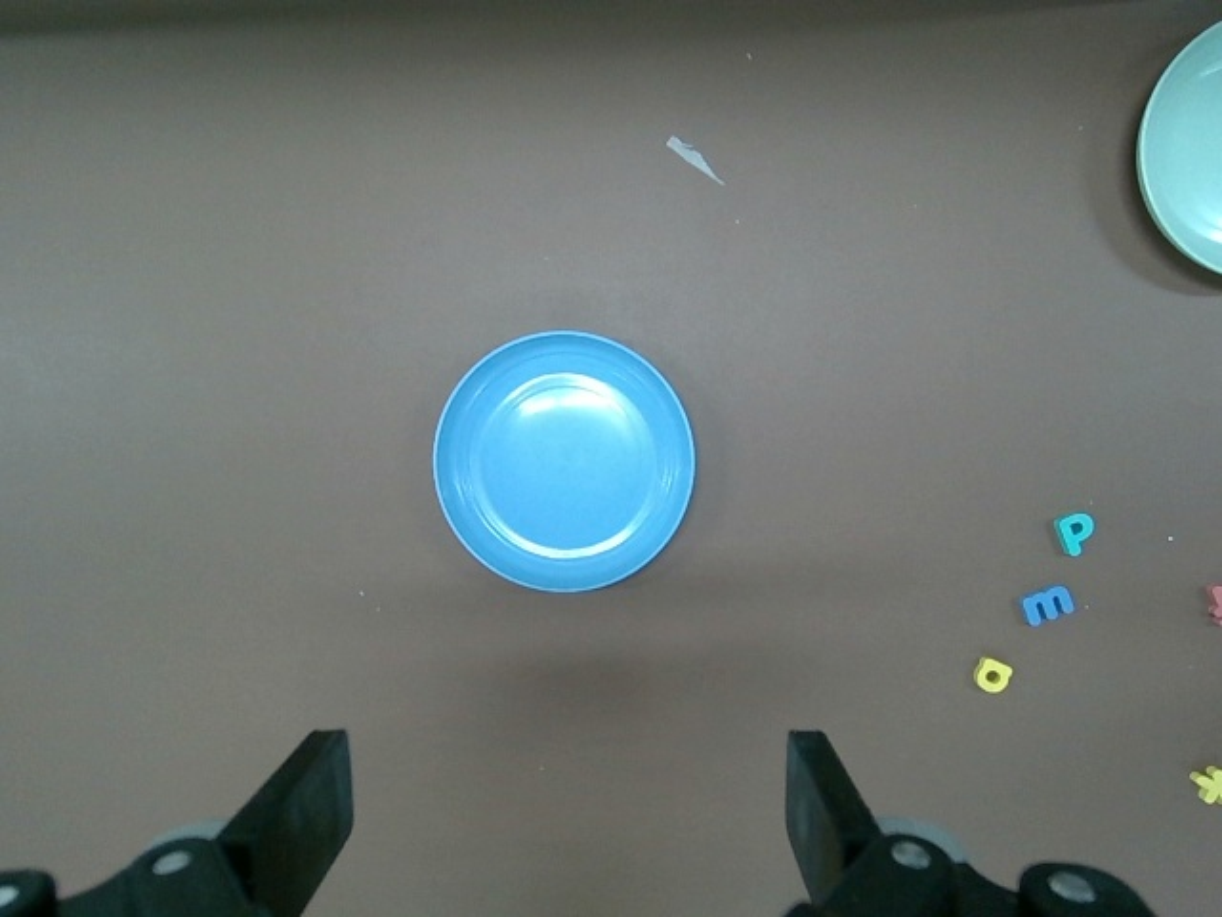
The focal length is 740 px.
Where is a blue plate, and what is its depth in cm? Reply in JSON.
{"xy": [562, 449], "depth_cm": 57.7}
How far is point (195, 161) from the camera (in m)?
0.58
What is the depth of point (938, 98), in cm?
56.0
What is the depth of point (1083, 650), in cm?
58.2
